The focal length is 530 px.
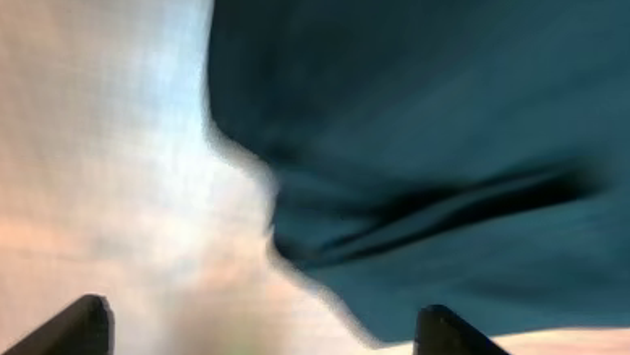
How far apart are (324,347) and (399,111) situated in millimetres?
162

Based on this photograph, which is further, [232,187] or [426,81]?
[232,187]

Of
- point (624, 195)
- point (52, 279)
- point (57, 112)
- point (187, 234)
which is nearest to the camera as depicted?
point (57, 112)

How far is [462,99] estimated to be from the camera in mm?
166

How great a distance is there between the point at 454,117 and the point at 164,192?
0.359ft

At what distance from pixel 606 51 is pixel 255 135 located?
0.11 m

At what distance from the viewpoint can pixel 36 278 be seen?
24.4 centimetres

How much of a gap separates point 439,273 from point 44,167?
160 mm

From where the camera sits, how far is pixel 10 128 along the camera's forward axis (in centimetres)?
17.7

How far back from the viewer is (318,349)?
0.29 metres

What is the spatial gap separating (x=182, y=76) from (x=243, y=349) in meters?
0.18

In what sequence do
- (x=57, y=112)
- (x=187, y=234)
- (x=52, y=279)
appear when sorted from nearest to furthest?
(x=57, y=112)
(x=187, y=234)
(x=52, y=279)

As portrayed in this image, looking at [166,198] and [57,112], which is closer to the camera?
[57,112]

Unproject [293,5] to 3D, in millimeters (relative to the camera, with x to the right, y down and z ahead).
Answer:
(-6, -48, 145)

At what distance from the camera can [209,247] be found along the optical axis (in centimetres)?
22.5

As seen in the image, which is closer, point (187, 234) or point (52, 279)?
point (187, 234)

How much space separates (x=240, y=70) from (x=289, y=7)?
0.03 metres

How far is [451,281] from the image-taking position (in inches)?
8.84

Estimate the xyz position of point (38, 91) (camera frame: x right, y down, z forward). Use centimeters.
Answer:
(-9.2, -2.8, 16.5)

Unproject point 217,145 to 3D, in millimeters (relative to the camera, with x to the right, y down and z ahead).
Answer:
(-34, -11, 183)

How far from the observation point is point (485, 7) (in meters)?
0.14

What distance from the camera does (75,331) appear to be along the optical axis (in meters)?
0.08

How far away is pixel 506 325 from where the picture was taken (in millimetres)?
252
